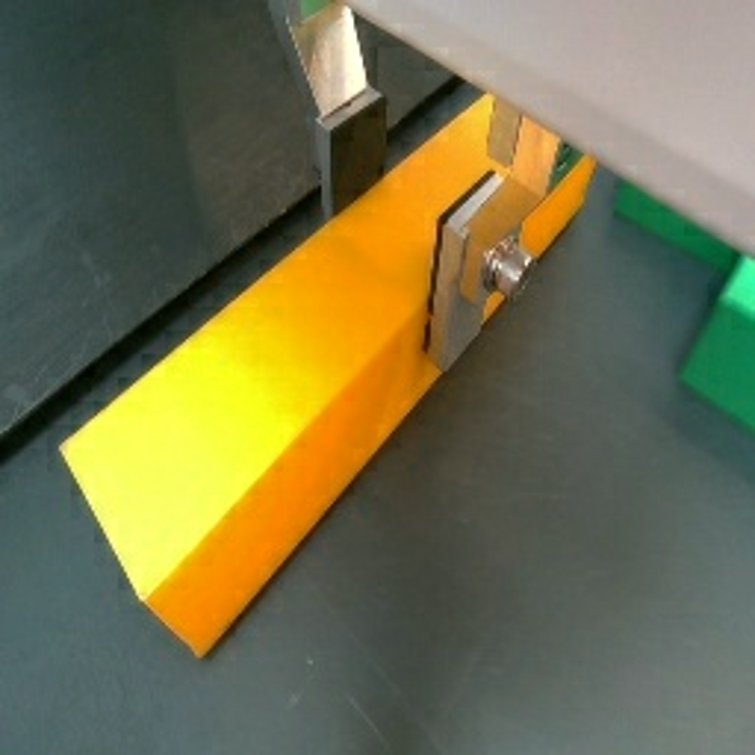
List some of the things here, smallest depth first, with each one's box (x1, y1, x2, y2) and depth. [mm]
green block: [681, 260, 755, 431]; 147 mm
green block: [613, 183, 740, 271]; 200 mm

